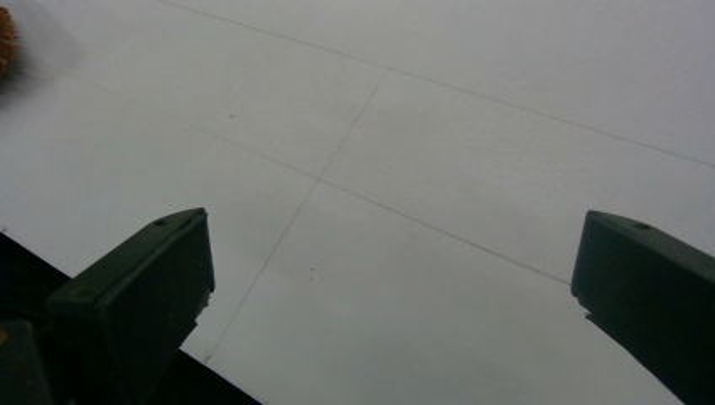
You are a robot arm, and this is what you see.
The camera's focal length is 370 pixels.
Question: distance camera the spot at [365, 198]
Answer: About 20.2 cm

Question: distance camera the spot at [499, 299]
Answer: About 17.2 cm

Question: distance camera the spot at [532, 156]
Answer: About 20.4 cm

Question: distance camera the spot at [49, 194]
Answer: About 22.3 cm

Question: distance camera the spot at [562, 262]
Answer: About 17.7 cm

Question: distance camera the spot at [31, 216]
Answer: About 21.7 cm

